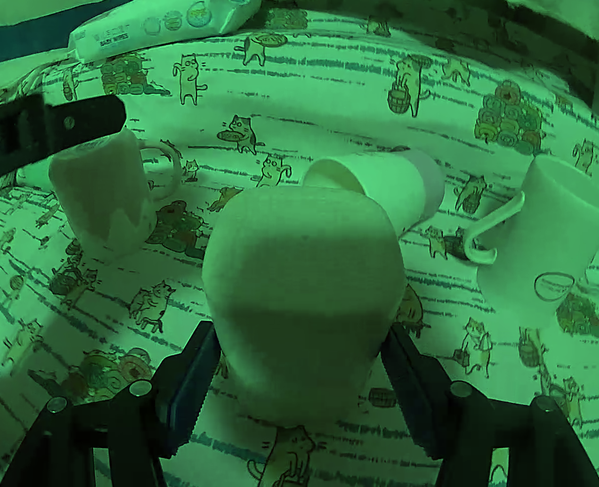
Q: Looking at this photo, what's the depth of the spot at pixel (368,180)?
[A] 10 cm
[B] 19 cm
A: B
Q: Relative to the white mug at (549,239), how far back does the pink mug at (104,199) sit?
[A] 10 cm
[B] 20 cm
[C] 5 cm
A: C
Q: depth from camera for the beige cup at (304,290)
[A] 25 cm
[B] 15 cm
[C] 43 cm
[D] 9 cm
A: D
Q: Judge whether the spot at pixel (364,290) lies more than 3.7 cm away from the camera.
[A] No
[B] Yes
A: B
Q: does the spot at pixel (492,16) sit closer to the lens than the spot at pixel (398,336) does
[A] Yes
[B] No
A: B
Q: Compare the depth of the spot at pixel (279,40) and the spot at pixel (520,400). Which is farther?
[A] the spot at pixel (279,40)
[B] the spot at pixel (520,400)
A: A
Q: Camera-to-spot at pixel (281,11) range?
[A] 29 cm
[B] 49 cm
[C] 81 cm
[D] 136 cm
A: A
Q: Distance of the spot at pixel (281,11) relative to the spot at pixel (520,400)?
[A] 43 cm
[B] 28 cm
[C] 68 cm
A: A
